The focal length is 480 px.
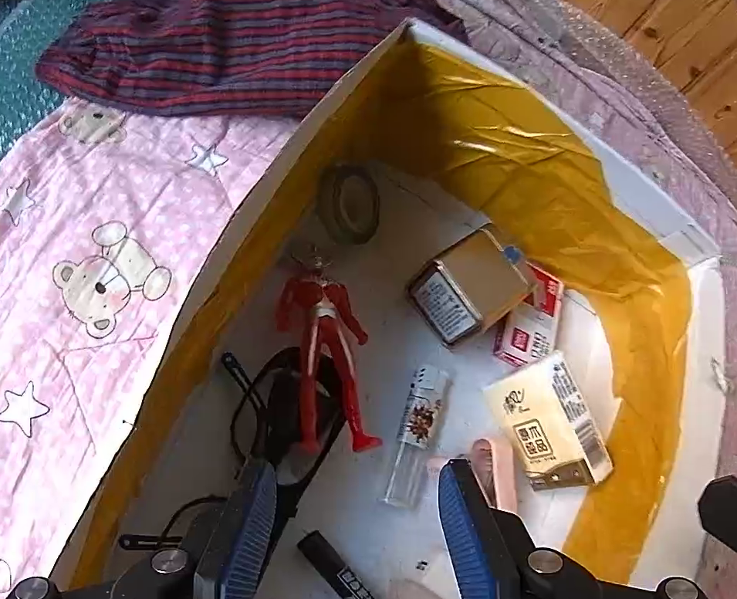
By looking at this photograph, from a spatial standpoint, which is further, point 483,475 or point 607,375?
point 607,375

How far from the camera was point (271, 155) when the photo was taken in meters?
0.30

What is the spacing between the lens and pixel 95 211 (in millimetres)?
245

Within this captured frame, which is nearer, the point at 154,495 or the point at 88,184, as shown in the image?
the point at 154,495

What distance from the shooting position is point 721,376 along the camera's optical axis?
0.599 feet

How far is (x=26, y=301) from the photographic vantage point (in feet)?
0.71

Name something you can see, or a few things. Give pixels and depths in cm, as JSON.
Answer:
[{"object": "yellow-taped white box", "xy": [650, 204], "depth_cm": 23.0}, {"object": "bed", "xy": [48, 258], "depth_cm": 22.7}]

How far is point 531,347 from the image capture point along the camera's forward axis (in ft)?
0.93

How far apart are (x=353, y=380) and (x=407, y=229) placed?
109 millimetres

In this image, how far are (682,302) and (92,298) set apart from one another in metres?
0.34

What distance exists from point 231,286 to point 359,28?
7.85 inches

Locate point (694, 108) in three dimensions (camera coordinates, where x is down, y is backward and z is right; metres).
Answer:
(-0.234, -0.427, 0.379)

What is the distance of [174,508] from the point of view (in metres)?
0.20

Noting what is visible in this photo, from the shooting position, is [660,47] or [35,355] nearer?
[35,355]

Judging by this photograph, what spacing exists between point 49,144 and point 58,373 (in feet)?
0.51

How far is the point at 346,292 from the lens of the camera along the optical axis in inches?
10.51

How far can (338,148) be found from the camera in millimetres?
249

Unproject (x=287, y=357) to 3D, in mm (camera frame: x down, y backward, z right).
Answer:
(29, -232, -40)
